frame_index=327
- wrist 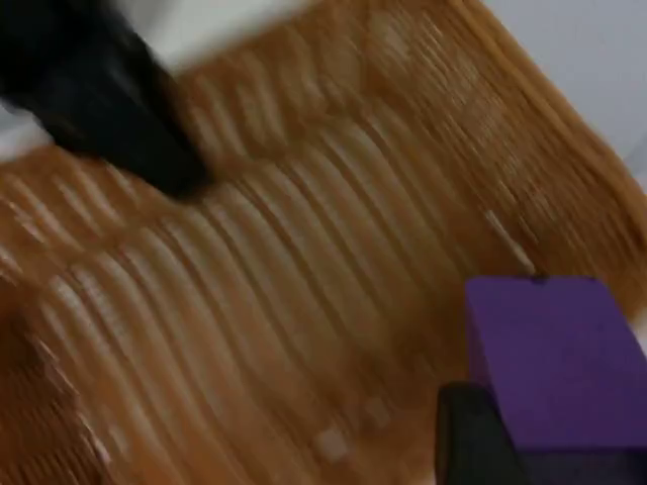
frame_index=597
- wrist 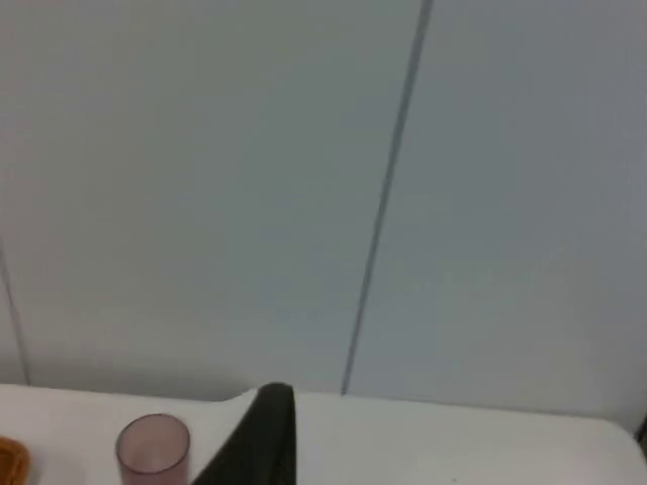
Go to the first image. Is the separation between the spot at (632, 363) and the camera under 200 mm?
yes
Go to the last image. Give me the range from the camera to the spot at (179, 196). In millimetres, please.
The spot at (179, 196) has a depth from the camera of 629 mm.
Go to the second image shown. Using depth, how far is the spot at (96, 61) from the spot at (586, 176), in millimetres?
distance from the spot at (96, 61) to the spot at (586, 176) is roughly 466 mm
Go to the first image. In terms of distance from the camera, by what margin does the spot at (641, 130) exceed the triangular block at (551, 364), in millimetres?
Relative to the triangular block at (551, 364), the spot at (641, 130) is further back by 383 mm.
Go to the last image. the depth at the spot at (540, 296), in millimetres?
The range from the camera to the spot at (540, 296) is 695 mm.
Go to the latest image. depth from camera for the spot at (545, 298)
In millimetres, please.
The camera sees the spot at (545, 298) at a depth of 697 mm.
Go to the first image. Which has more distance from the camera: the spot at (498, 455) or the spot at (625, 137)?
Out of the spot at (625, 137) and the spot at (498, 455), the one further from the camera is the spot at (625, 137).
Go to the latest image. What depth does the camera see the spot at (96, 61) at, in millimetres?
The spot at (96, 61) appears at a camera distance of 545 mm.
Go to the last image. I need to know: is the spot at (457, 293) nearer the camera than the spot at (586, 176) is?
no
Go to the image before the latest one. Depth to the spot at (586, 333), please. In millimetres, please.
The distance from the camera to the spot at (586, 333) is 134 mm.
